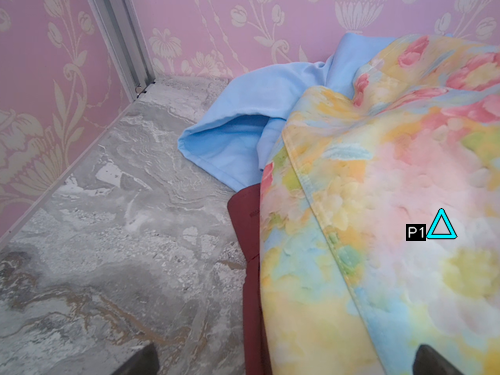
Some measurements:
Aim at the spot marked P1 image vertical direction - Up.
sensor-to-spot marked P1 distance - 11.8 cm.
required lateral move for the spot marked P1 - Right.
